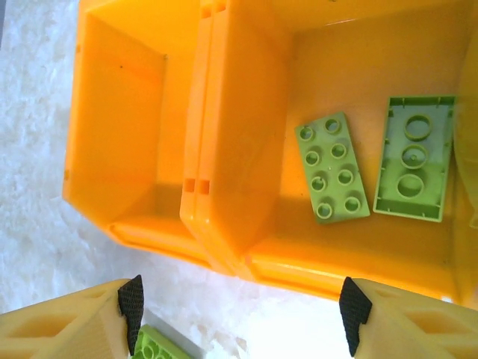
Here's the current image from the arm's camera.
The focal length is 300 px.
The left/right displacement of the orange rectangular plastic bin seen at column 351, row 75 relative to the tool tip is 7.0 cm to the right.
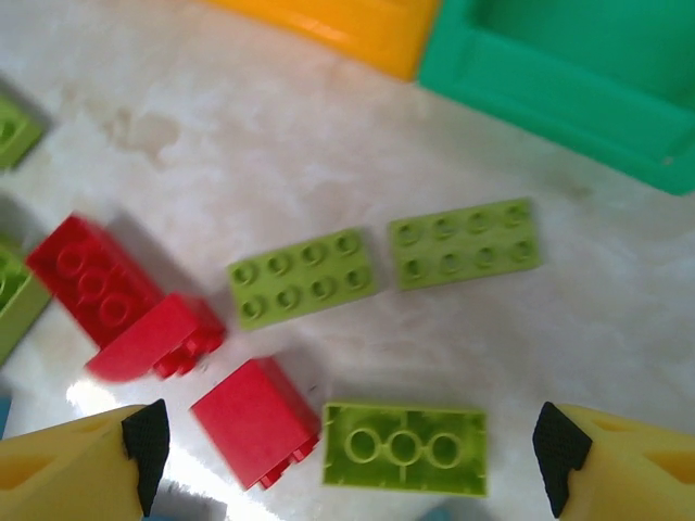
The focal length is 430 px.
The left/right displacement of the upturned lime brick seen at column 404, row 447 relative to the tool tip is 2.2 cm to the right.
